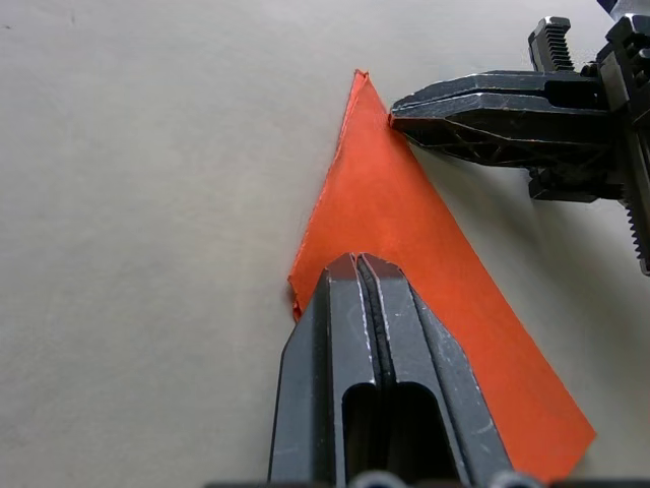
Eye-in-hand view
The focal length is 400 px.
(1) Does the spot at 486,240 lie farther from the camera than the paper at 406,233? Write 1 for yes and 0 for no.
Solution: 1
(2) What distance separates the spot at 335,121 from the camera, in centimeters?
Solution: About 13.7cm.
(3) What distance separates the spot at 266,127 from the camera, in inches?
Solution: About 4.8in.
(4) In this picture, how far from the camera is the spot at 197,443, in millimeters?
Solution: About 78mm.
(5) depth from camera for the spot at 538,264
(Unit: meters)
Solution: About 0.158m.
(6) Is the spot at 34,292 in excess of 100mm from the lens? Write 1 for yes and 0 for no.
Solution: 0
